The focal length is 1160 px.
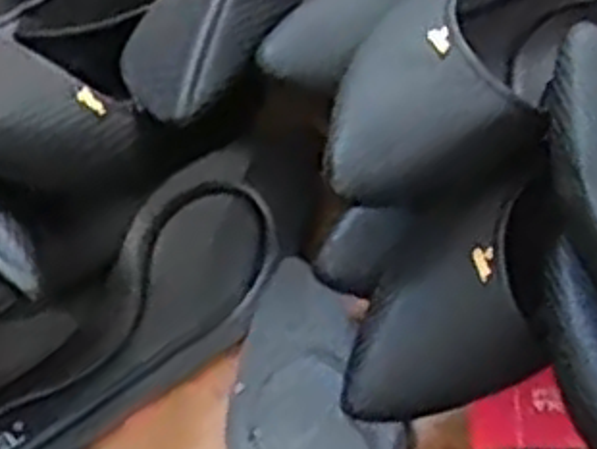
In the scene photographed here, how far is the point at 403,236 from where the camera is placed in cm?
50.7

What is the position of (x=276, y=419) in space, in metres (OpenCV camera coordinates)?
(-0.010, 0.090, 0.553)

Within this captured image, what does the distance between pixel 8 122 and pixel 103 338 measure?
12.8 cm

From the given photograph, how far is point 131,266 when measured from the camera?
23.68 inches

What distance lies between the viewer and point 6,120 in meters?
0.51

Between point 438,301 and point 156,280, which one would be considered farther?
point 156,280

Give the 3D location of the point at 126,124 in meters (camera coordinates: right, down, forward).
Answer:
(-0.079, -0.047, 0.550)

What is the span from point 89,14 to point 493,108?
0.918ft

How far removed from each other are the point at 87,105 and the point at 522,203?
203 millimetres

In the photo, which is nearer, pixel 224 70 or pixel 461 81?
pixel 461 81

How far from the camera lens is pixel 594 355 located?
47.9 centimetres

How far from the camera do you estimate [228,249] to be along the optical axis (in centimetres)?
59.9

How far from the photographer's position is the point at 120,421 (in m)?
0.57

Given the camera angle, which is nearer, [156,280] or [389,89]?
[389,89]

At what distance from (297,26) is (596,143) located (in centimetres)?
16.6

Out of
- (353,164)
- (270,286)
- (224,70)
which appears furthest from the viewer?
(270,286)

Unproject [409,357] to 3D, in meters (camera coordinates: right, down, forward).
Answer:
(0.047, 0.056, 0.496)

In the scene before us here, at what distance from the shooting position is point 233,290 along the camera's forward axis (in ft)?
1.94

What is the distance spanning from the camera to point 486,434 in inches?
21.36

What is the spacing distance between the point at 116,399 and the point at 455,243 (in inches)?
7.40

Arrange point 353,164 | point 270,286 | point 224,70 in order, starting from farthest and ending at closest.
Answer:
point 270,286 → point 224,70 → point 353,164

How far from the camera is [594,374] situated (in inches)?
18.86

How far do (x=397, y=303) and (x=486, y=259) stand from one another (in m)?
0.04
